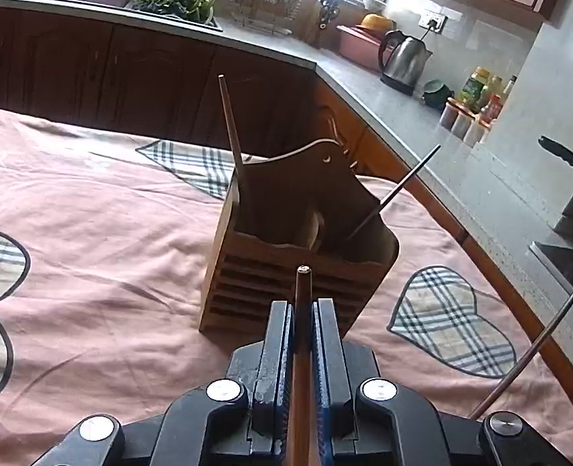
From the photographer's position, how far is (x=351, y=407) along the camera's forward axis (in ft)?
0.246

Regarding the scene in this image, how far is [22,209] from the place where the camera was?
0.390 m

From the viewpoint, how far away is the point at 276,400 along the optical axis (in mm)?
77

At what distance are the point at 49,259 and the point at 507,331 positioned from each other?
57.9 cm

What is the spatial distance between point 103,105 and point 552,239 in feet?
4.567

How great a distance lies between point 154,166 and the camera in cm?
56.0

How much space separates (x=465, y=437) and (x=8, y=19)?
148.6cm

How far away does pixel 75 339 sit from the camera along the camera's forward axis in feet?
0.993

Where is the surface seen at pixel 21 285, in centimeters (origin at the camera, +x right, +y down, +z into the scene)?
(-24.1, 5.1, 32.0)

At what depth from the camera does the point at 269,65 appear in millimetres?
1334

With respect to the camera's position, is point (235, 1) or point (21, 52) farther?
point (235, 1)

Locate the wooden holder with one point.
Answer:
[297,256]

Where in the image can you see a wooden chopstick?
[301, 410]

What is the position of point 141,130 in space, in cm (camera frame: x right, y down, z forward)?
(-52.0, -36.1, 137.8)

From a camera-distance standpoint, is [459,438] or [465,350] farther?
[465,350]

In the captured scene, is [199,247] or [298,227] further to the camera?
[199,247]

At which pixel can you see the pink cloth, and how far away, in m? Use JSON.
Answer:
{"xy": [63, 303], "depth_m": 0.325}

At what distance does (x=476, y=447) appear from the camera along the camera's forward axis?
0.062 meters

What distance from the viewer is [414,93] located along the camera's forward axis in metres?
1.568

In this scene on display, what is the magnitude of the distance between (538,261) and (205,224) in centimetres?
56.9
